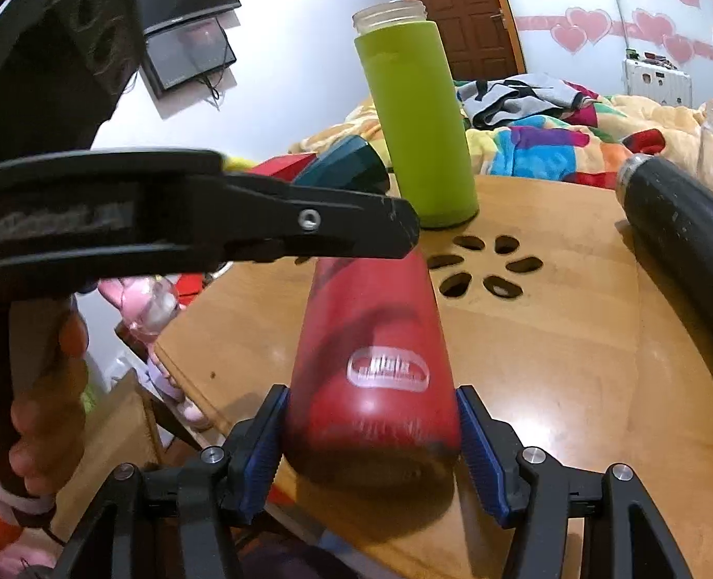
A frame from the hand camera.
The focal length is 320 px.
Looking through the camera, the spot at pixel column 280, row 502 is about 0.314 m away.
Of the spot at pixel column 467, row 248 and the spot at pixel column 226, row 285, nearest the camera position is the spot at pixel column 467, row 248.
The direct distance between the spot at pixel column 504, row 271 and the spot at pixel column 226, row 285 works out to 0.252 m.
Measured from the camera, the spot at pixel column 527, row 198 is 0.253 m away.
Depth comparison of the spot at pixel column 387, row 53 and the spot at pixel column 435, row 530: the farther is the spot at pixel column 387, row 53.
